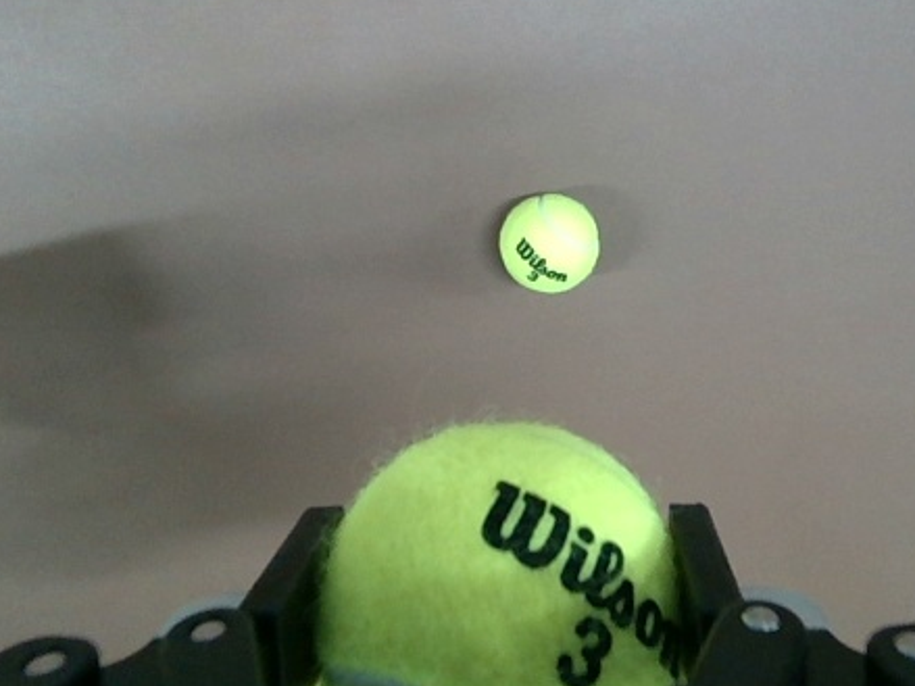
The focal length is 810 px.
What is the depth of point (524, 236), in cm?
53.0
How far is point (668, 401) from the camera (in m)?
0.626
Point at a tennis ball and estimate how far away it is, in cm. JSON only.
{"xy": [501, 593], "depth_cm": 11.5}
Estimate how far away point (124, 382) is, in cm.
60.4
